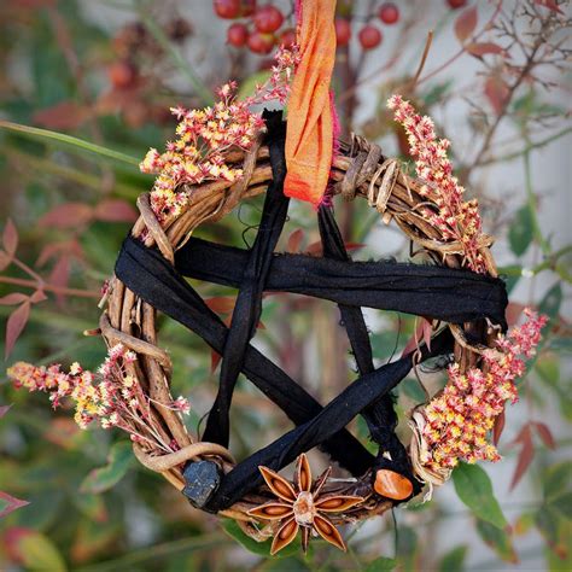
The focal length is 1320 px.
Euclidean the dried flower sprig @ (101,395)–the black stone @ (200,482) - 3.8 cm
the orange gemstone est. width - 0.8 cm
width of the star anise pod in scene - 3.1 cm
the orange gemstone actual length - 1.1 cm
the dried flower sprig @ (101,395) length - 5.3 cm
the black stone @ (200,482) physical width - 1.0 cm
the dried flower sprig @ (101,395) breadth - 2.6 cm
